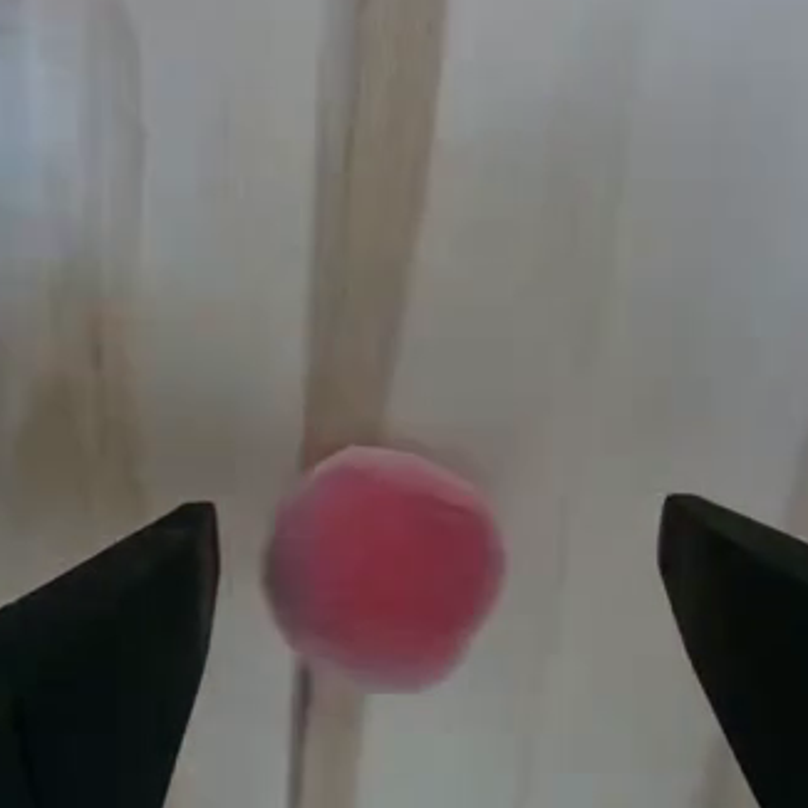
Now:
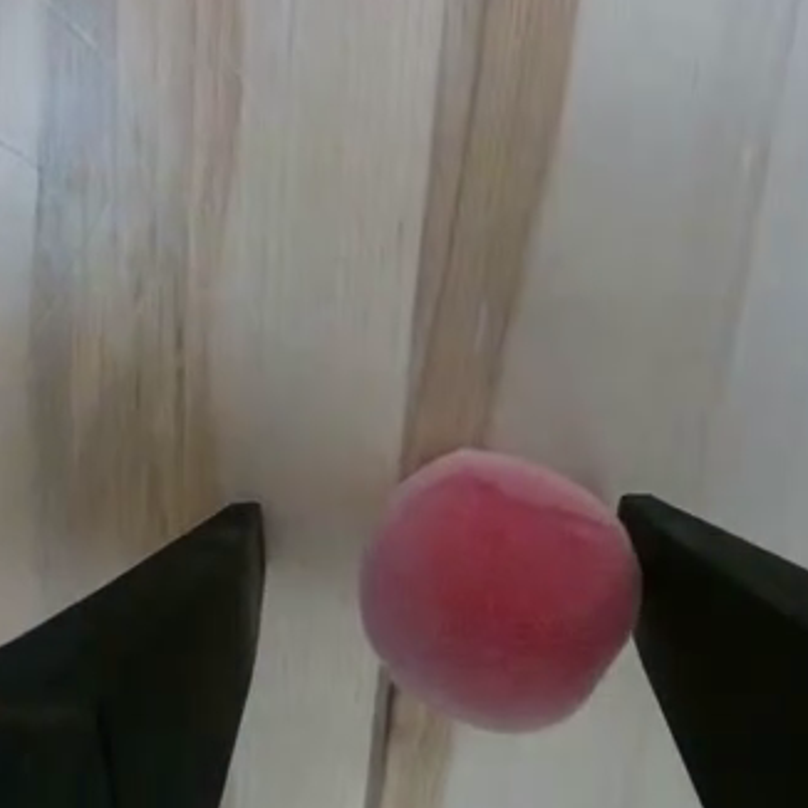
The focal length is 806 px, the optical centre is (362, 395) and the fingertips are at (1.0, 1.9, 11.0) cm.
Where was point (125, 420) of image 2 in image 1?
[52, 423]
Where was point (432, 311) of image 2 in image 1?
[325, 319]
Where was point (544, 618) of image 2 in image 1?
[423, 593]
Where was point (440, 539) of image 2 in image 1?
[335, 527]
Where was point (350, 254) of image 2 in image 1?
[248, 270]
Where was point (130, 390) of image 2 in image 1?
[55, 399]
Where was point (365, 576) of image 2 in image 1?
[270, 561]
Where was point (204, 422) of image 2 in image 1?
[126, 425]
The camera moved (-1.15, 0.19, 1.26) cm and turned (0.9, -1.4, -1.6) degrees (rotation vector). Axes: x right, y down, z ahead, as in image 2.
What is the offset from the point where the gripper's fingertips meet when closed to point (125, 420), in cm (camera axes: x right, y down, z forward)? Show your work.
Match in image 1: (52, 423)
Lens distortion: small
With the camera's turn undone = (52, 423) rotated by (-0.9, 1.4, 1.6) degrees = (73, 427)
Parallax in x = 73 − 125 = -52 px
Pixels from centre = 73 − 362 = -289 px
Depth = (focal length × move right − pixels from centre × move ahead) / parallax = (806 × (-1.15) − (-289) × 1.26) / (-52) = (-926.9 − (-364.14)) / (-52) = -562.76 / (-52) = 10.8 cm
Right of the camera = (x − centre x) × depth / focal length = (125 − 362) × 10.8 / 806 = -3.2 cm
Down from the camera = (y − centre y) × depth / focal length = (420 − 395) × 10.8 / 806 = 0.3 cm
From the fingertips = (right, down, depth) − fingertips = (-3.2, 0.3, 10.8) − (1.0, 1.9, 11.0) = (-4.2, -1.6, -0.2) cm
Would closing now pinch that exact spot? maybe
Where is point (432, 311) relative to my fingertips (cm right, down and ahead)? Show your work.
Match in image 1: (325, 319)
Lens distortion: small
With the camera's turn undone = (325, 319) rotated by (-0.9, 1.4, 1.6) degrees = (347, 331)
Parallax in x = 347 − 432 = -85 px
Pixels from centre = 347 − 362 = -15 px
Depth = (focal length × move right − pixels from centre × move ahead) / parallax = (806 × (-1.15) − (-15) × 1.26) / (-85) = (-926.9 − (-18.9)) / (-85) = -908 / (-85) = 10.7 cm
Right of the camera = (x − centre x) × depth / focal length = (432 − 362) × 10.7 / 806 = 0.9 cm
Down from the camera = (y − centre y) × depth / focal length = (311 − 395) × 10.7 / 806 = -1.1 cm
From the fingertips = (right, down, depth) − fingertips = (0.9, -1.1, 10.7) − (1.0, 1.9, 11.0) = (-0.1, -3.0, -0.3) cm
Would closing now pinch that exact spot? no
